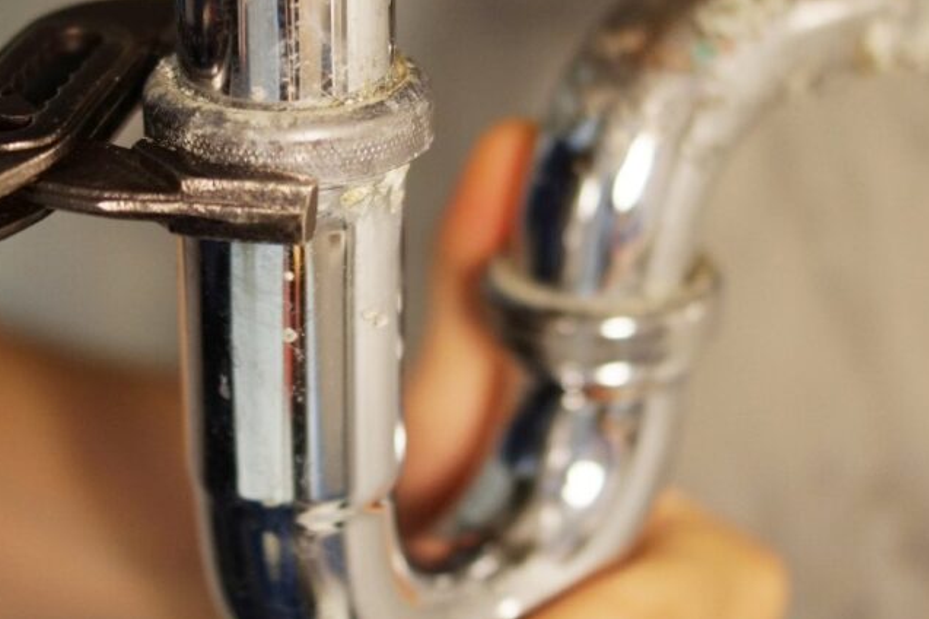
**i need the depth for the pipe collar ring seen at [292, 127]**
36.7 cm.

